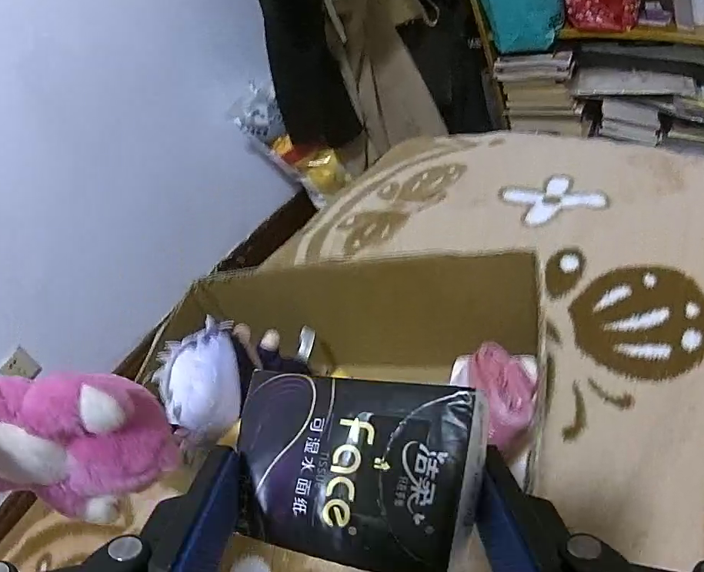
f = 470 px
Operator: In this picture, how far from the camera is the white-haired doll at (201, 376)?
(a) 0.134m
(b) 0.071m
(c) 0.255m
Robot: c
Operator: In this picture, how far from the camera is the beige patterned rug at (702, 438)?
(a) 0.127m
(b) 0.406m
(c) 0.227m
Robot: c
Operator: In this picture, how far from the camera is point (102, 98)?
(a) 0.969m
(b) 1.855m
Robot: a
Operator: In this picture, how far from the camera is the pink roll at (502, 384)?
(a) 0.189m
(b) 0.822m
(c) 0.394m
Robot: a
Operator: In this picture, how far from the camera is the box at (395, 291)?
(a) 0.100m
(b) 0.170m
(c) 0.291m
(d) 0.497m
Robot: c
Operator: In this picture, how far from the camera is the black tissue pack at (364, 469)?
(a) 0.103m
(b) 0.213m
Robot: a
